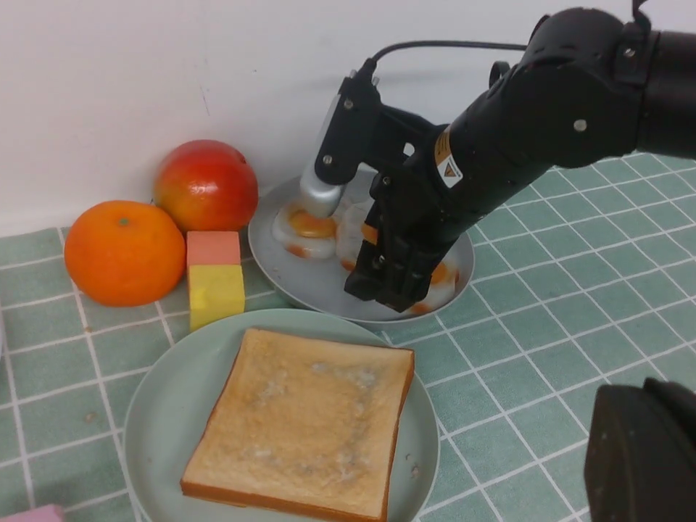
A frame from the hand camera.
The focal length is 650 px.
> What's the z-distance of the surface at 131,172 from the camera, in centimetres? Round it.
Around 52 cm.
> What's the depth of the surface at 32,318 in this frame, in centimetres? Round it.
Around 45 cm.
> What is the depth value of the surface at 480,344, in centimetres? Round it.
Around 48 cm.
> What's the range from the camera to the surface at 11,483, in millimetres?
Around 365 mm.
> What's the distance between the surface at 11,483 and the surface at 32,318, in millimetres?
Around 121 mm.
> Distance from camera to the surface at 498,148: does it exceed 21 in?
No.
